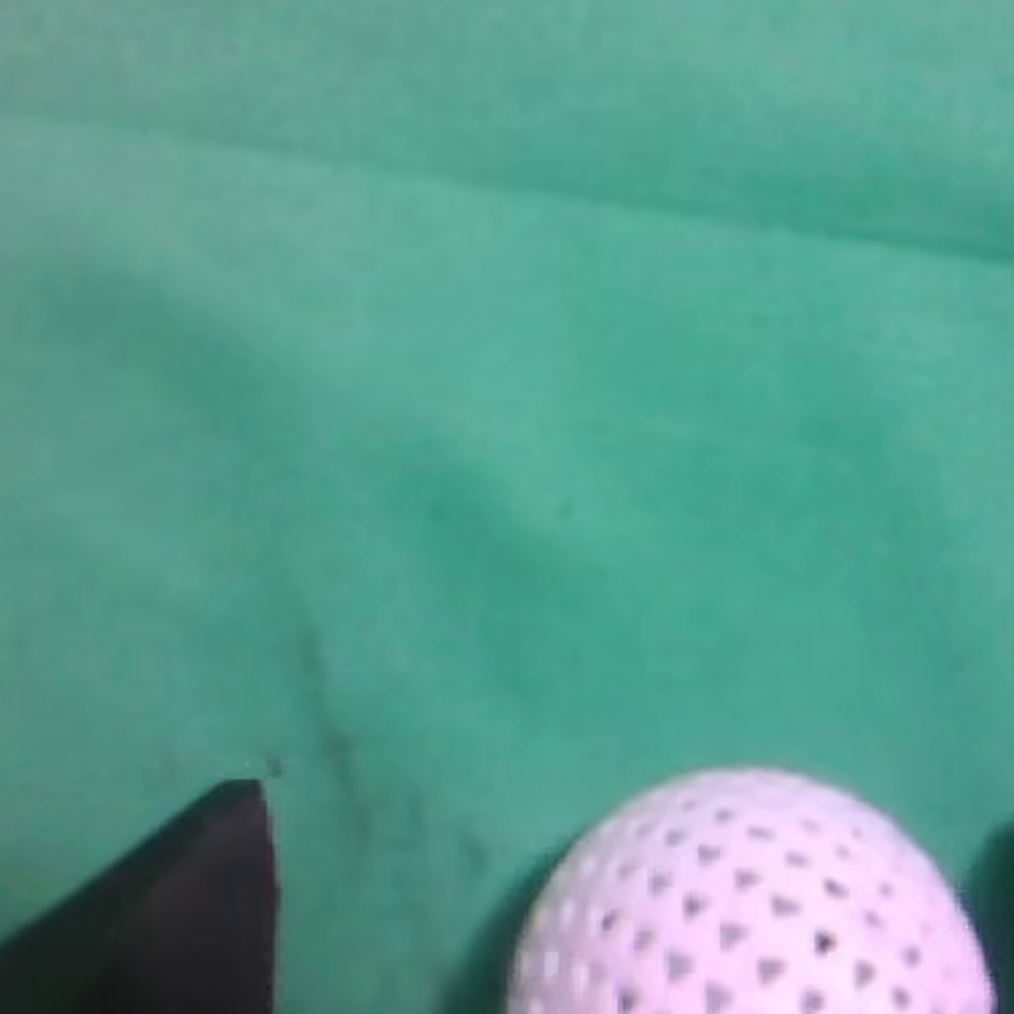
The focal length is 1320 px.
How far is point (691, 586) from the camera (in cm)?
13.4
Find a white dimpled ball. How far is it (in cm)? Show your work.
Pixel: (751, 999)
Edge pixels: (513, 978), (988, 978)
Size in pixels = 988 − 513 = 475 px
True size ≈ 3.9 cm
Depth = focal length × true size ÷ size in pixels = 1320 × 3.9 ÷ 475 = 10.8 cm
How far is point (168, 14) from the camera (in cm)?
13.0
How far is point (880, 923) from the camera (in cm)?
10.3
